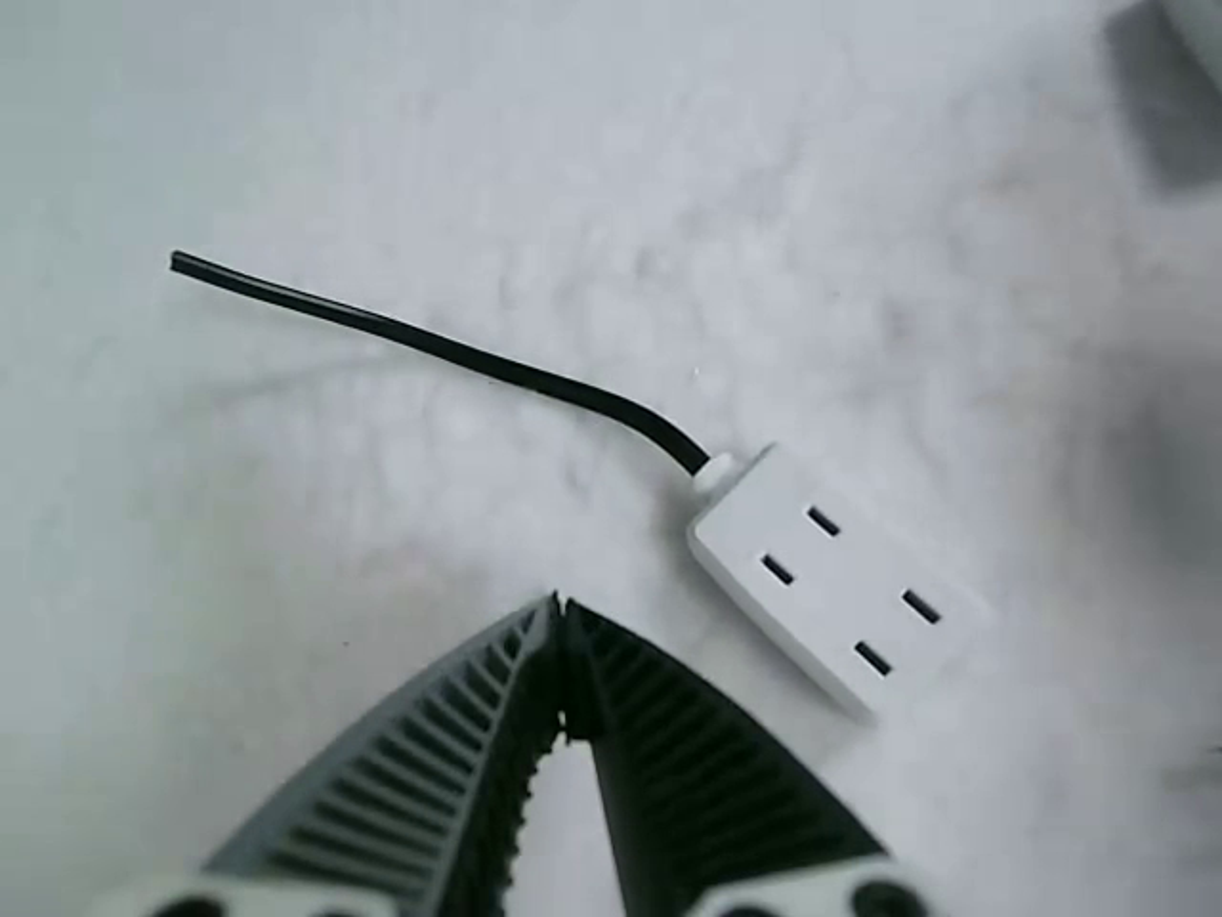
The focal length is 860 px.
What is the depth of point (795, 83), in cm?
20.8
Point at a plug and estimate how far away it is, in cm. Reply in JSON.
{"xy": [829, 583], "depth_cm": 15.0}
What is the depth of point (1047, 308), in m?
0.179
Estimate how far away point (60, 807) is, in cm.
18.6
